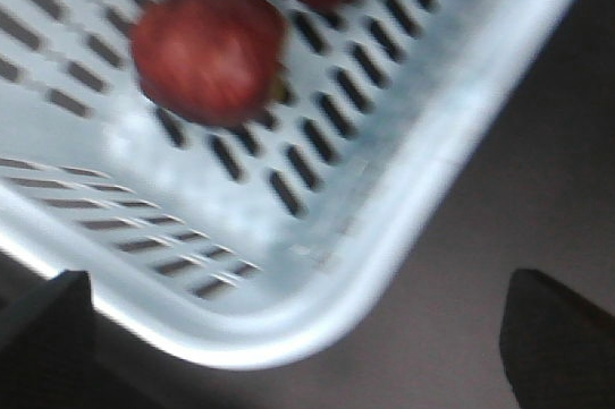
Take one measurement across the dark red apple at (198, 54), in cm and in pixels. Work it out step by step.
Physical size ≈ 7.6 cm
Edge pixels: (130, 46), (280, 65)
Apparent size = √((280 − 130)² + (65 − 46)²) = 151 px
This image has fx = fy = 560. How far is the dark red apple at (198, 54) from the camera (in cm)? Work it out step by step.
Distance = focal length × physical size / apparent size = 560 × 7.6 / 151 = 28.2 cm
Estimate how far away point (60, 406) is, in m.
0.105
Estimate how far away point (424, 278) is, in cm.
32.5
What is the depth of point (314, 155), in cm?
32.1
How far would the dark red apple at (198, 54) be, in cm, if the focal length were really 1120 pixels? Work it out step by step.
Distance = focal length × physical size / apparent size = 1120 × 7.6 / 151 = 56.4 cm
